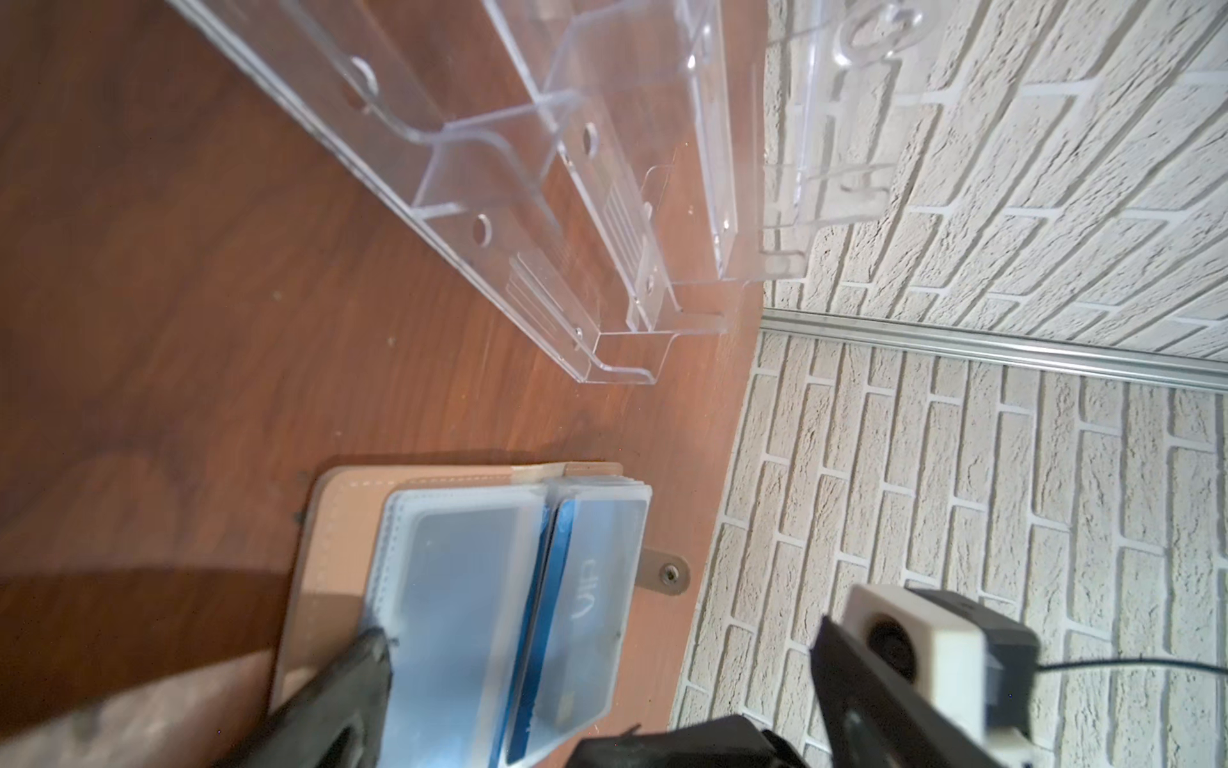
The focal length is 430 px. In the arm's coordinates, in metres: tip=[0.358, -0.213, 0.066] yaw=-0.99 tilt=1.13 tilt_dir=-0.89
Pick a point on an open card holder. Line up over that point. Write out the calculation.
Open card holder: pixel (340, 533)
Where the gripper would land: (456, 576)
Gap right in the image ~ -0.021 m
Gap up in the image ~ 0.025 m
Image right, in the arm's axes = (cos(yaw), sin(yaw)) = (cos(-0.99), sin(-0.99)) = (0.549, -0.836)
Image up, in the arm's axes = (-sin(yaw), cos(yaw)) = (0.836, 0.549)
Move = gap right * image right + gap up * image up = -0.021 * (0.549, -0.836) + 0.025 * (0.836, 0.549) = (0.009, 0.031) m
Target = tip + move = (0.358, -0.213) + (0.009, 0.031) = (0.367, -0.182) m
Distance to move = sqrt(0.009**2 + 0.031**2) = 0.032 m
Already lined up (within 0.02 m)? 0.032 >= 0.02, so no
